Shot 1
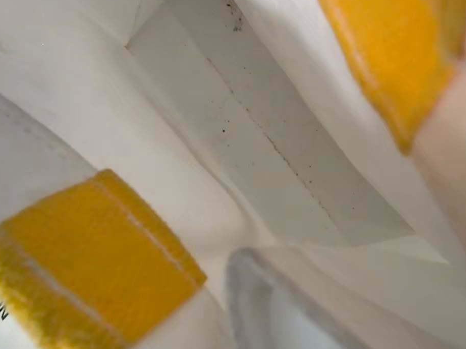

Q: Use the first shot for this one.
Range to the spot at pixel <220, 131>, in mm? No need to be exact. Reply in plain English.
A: The estimated depth of the spot at pixel <220, 131> from the camera is 302 mm.
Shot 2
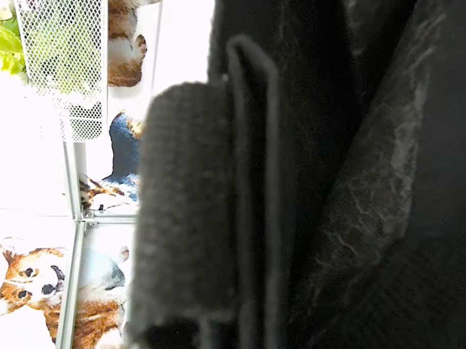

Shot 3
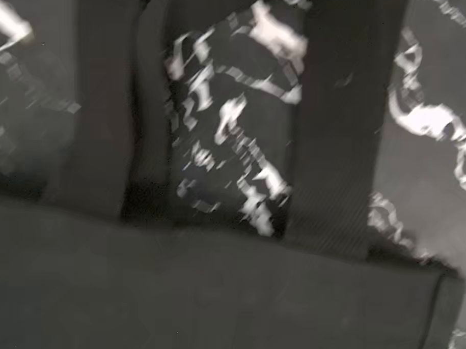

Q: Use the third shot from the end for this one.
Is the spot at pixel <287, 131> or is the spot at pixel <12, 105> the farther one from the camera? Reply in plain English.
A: Out of the spot at pixel <287, 131> and the spot at pixel <12, 105>, the one further from the camera is the spot at pixel <287, 131>.
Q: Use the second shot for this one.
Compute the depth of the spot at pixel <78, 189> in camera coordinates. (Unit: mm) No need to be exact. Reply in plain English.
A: In camera coordinates, the spot at pixel <78, 189> has a depth of 873 mm.
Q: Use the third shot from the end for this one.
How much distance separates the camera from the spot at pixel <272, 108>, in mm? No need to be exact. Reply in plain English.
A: The camera sees the spot at pixel <272, 108> at a depth of 287 mm.
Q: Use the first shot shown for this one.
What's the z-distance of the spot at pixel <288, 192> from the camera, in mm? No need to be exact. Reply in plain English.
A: Seen from the camera, the spot at pixel <288, 192> lies at a depth of 273 mm.
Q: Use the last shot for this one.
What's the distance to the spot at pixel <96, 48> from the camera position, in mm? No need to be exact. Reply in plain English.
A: The distance between the camera and the spot at pixel <96, 48> comes out to 183 mm.
